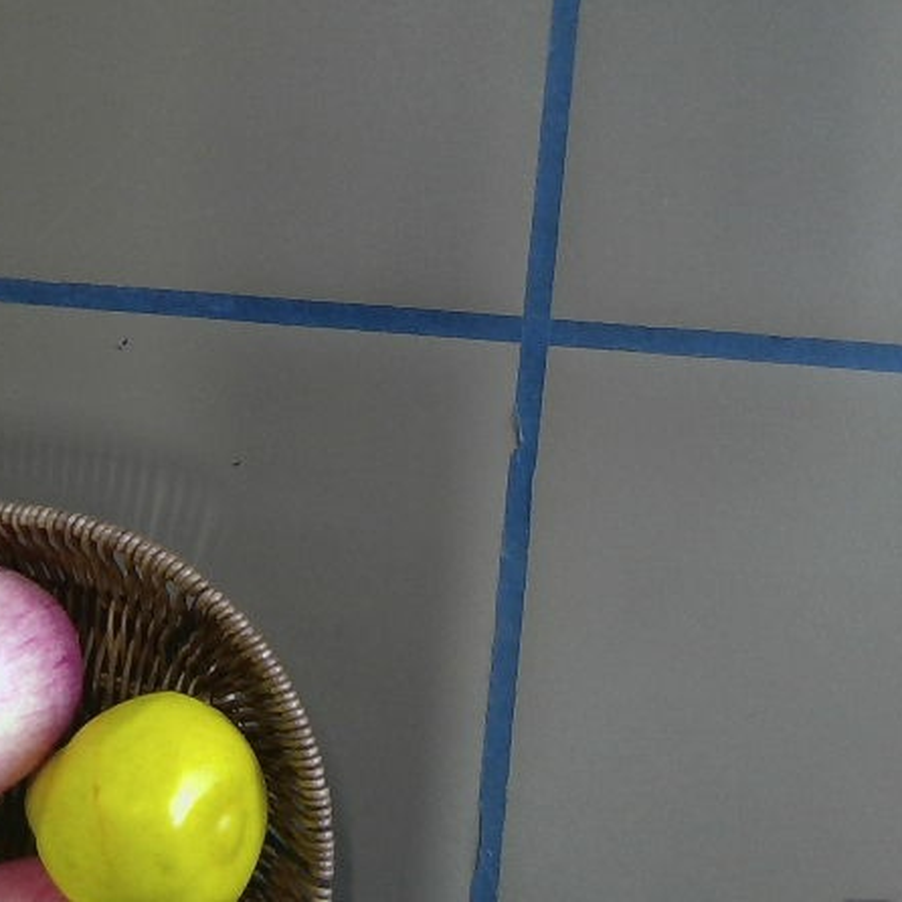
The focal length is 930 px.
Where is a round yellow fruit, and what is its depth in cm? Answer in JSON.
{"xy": [148, 809], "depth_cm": 27.6}
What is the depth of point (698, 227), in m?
0.34
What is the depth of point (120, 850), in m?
0.27
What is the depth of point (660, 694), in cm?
34.3
